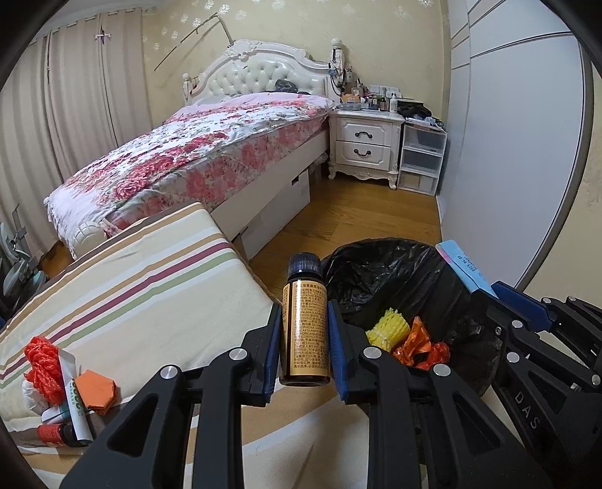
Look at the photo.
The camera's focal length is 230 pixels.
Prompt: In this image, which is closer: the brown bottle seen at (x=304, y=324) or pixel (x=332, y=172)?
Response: The closer one is the brown bottle seen at (x=304, y=324).

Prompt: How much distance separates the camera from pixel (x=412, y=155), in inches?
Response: It's about 57.8 in away.

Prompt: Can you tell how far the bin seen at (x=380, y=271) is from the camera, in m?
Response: About 0.341 m.

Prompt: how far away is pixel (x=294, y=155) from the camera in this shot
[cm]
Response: The depth is 121.0 cm.

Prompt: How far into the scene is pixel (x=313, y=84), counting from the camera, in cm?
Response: Close to 162.1 cm.

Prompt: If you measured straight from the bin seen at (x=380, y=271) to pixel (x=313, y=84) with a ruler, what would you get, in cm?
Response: The distance is about 196.6 cm.

